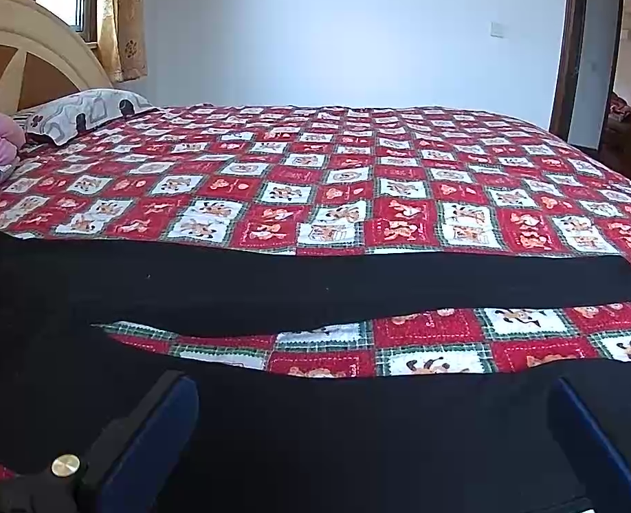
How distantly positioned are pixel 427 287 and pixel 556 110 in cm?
252.9

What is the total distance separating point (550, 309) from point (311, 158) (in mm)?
621

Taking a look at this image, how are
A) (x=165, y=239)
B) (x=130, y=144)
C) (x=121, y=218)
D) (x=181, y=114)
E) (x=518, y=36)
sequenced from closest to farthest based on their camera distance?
(x=165, y=239) → (x=121, y=218) → (x=130, y=144) → (x=181, y=114) → (x=518, y=36)

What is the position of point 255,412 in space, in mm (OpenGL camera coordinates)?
(-44, -109, -282)

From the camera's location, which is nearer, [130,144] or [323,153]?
[323,153]

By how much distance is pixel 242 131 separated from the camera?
105.7 centimetres

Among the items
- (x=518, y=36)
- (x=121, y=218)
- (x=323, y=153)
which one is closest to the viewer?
(x=121, y=218)

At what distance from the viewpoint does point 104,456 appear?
0.07 metres

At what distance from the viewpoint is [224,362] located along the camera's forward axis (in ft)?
1.10

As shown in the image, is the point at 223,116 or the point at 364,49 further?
the point at 364,49

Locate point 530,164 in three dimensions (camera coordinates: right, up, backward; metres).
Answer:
(0.513, 0.225, -0.903)

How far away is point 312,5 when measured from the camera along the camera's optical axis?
2.12 metres

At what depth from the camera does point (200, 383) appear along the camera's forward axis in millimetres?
305

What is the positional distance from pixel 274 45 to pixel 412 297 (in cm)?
225.7

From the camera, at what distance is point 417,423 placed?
0.853 feet

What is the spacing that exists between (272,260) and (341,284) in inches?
3.51

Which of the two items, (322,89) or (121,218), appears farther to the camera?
(322,89)

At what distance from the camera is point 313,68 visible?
2.30 m

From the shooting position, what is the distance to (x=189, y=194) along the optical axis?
67.2 centimetres

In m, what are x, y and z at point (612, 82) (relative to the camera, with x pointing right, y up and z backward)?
(3.089, 1.873, -3.376)

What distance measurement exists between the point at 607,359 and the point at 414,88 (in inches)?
91.54

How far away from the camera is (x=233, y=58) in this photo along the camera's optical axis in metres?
2.28

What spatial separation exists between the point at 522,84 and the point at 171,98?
2.19 m
